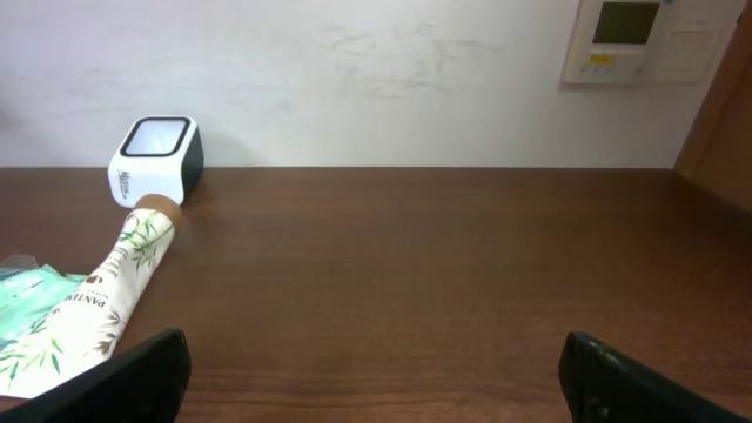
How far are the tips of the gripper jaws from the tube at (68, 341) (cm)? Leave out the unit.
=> 28.6
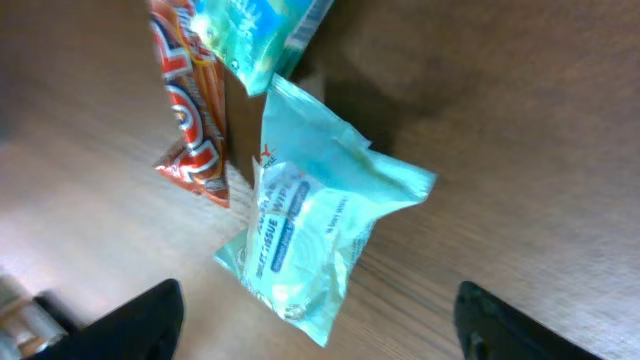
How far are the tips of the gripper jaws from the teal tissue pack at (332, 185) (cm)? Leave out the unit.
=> 4.3
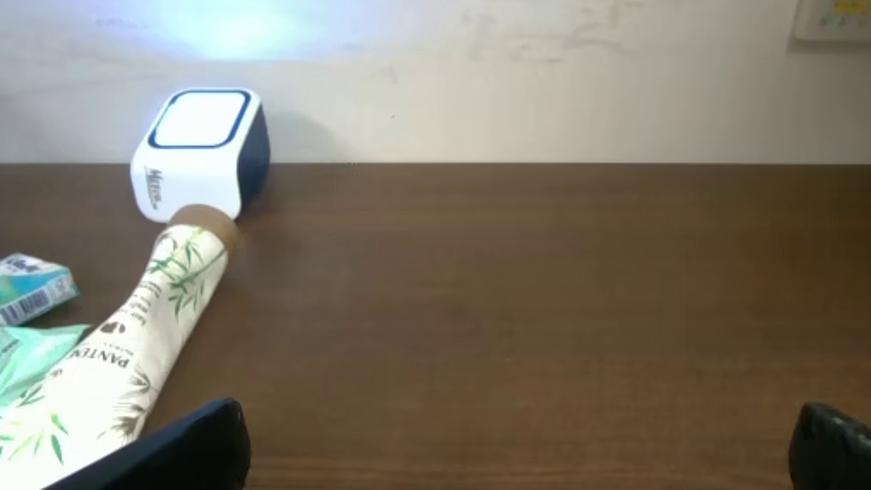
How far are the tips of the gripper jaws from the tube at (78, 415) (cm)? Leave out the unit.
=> 28.6
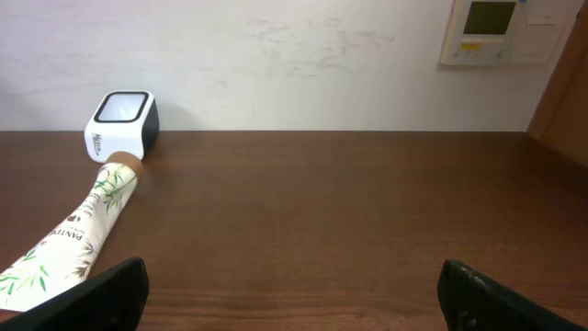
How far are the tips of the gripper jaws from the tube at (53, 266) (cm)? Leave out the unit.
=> 28.6
